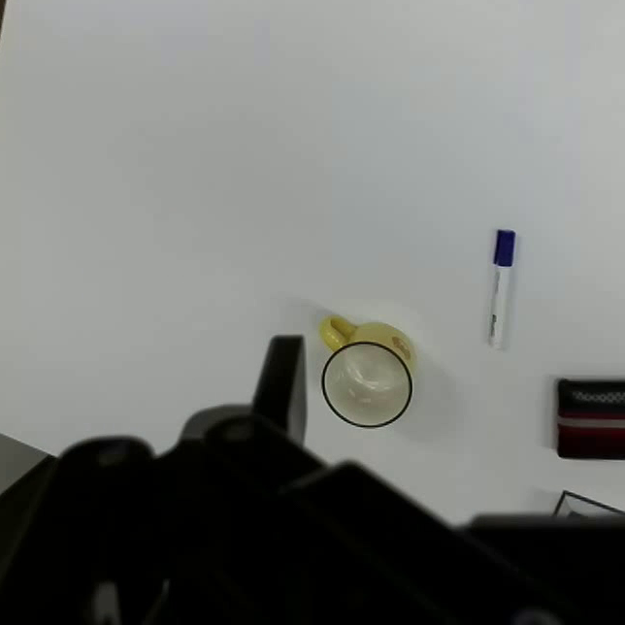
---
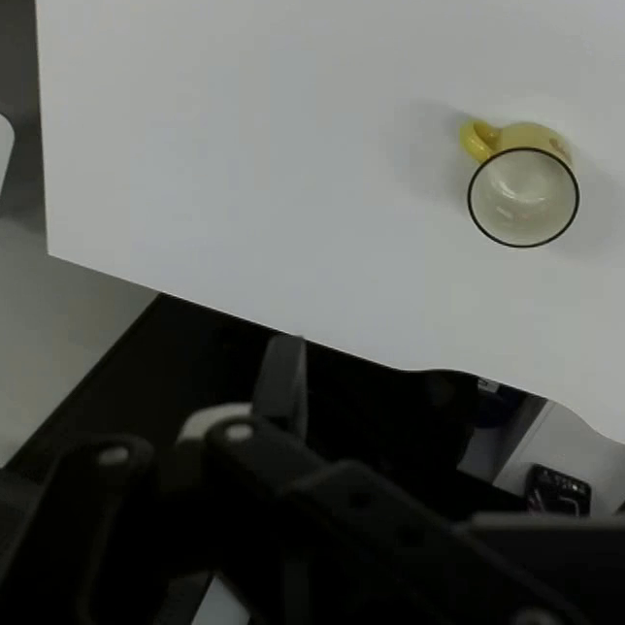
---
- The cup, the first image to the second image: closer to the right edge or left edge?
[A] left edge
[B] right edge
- B
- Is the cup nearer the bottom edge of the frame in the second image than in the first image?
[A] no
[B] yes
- A
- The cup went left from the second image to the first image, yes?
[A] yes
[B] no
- A
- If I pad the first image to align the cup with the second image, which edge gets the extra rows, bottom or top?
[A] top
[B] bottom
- B
